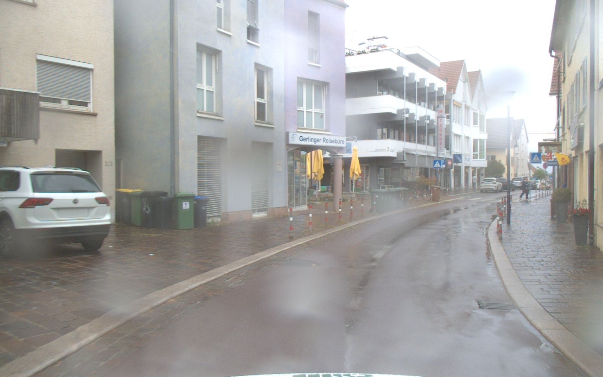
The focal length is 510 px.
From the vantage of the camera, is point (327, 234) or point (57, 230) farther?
point (327, 234)

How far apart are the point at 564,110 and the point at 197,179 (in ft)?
60.9

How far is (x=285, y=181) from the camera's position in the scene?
21076 mm

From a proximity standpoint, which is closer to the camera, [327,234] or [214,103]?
[327,234]

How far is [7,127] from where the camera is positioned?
1215 cm

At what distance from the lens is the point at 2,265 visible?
28.0ft

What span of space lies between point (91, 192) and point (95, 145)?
22.1 ft

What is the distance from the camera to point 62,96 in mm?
15122

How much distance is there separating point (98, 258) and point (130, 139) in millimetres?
8547

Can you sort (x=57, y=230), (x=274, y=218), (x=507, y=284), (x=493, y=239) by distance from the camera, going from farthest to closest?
(x=274, y=218) → (x=493, y=239) → (x=57, y=230) → (x=507, y=284)

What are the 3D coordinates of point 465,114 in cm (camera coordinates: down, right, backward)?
(-876, 2061, -6565)

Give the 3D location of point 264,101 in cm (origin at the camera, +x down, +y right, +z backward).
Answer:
(-319, -166, -2015)

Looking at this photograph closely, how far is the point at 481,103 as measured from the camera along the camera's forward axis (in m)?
72.9

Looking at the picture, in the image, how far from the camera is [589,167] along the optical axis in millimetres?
15198

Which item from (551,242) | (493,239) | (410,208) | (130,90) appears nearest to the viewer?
(551,242)

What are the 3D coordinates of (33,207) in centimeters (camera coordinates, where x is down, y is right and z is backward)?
(38, -480, -892)

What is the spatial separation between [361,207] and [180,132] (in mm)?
13816

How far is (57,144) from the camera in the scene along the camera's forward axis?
48.8 feet

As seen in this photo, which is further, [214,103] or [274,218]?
[274,218]

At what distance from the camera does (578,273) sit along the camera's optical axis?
8614 mm

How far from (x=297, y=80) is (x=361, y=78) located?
80.5ft

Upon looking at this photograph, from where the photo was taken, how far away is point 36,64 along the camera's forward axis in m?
14.4

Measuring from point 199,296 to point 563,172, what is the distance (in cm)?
2388
